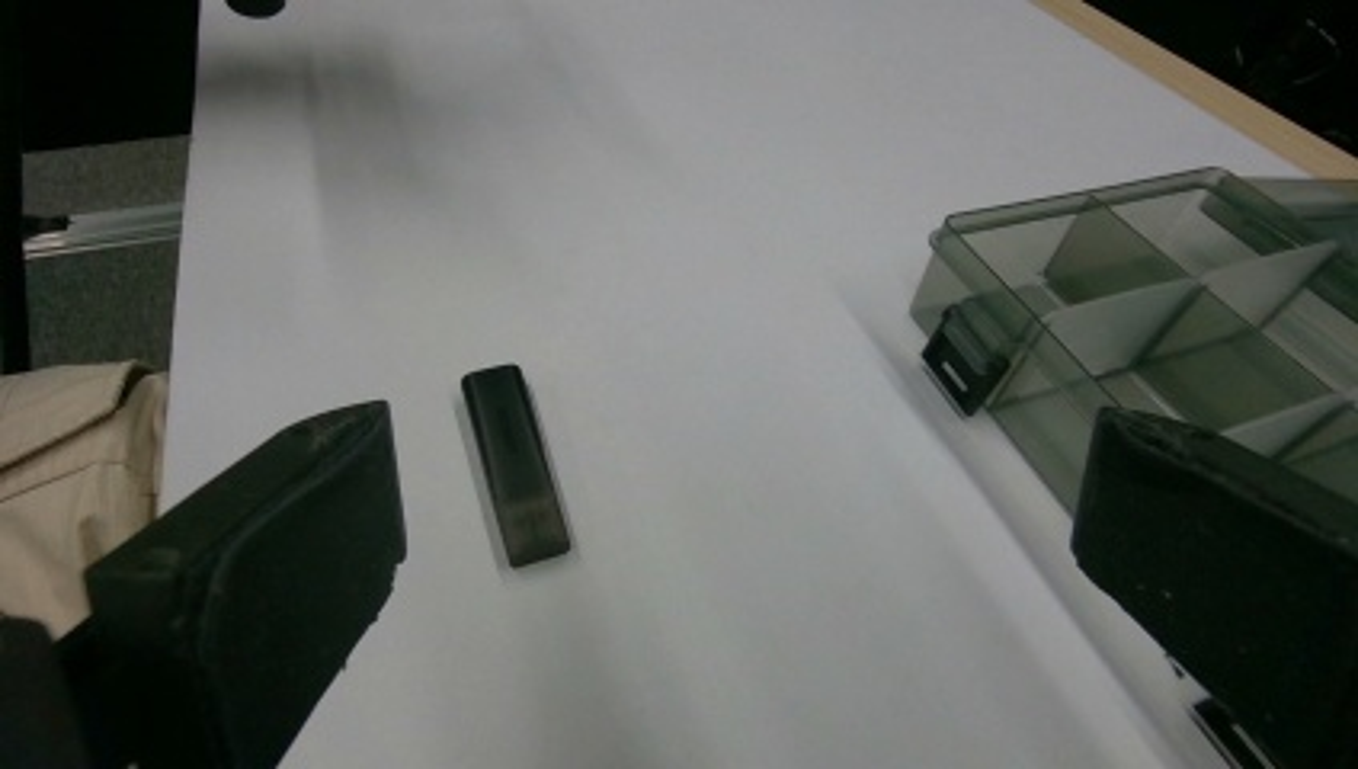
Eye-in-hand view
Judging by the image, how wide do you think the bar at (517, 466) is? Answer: My estimate is 1.7 cm.
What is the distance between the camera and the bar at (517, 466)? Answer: The bar at (517, 466) sits about 19.1 cm away.
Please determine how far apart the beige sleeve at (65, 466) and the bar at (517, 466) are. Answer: They're about 19.1 cm apart.
